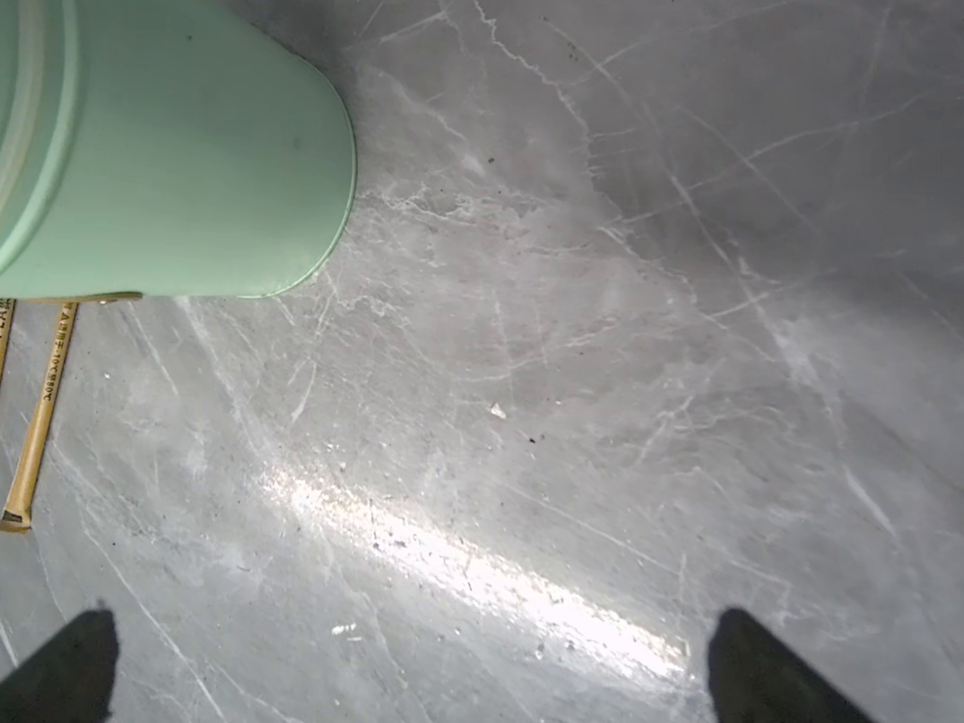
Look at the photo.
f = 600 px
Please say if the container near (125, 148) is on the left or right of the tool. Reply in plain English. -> Left, as far as I can tell.
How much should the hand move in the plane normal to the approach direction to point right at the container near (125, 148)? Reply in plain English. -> You'd move 0.066 metres to the left and 0.054 metres up.
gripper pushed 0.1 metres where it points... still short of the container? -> Nope
